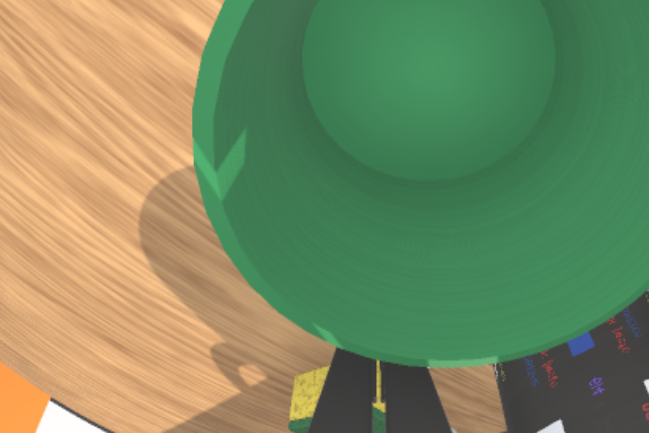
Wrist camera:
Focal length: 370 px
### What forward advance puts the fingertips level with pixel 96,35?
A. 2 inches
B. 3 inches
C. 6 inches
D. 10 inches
A

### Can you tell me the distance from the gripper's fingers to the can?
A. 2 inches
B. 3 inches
B

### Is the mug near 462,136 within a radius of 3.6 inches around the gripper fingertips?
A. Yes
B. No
A

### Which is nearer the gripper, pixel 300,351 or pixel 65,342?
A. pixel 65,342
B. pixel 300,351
B

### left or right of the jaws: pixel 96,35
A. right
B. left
B

